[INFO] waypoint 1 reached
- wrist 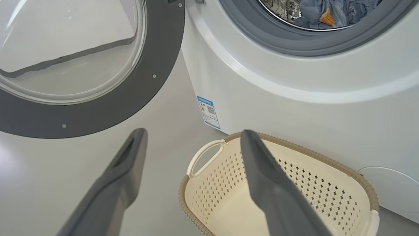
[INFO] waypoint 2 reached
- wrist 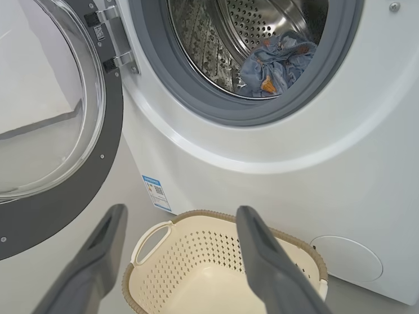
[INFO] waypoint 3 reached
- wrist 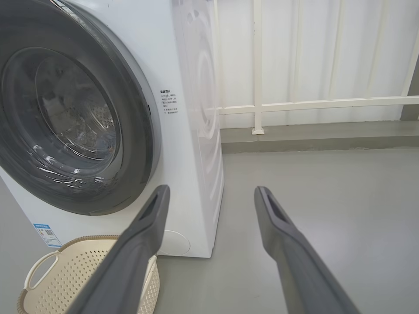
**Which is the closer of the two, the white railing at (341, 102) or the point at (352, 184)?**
The point at (352, 184).

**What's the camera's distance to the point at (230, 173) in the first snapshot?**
Somewhere near 20.8 inches.

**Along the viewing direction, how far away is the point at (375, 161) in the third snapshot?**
Depth: 41.0 inches.

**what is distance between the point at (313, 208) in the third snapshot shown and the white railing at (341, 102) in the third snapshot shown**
The distance is about 27.8 inches.

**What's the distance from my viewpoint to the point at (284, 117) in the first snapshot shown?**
The point at (284, 117) in the first snapshot shown sits about 18.9 inches away.

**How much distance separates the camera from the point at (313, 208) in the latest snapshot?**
Roughly 31.0 inches.

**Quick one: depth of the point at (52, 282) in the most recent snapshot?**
19.8 inches, roughly.

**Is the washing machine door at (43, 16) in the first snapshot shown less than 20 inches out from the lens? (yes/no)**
yes

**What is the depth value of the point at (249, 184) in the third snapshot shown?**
I'd estimate 38.2 inches.

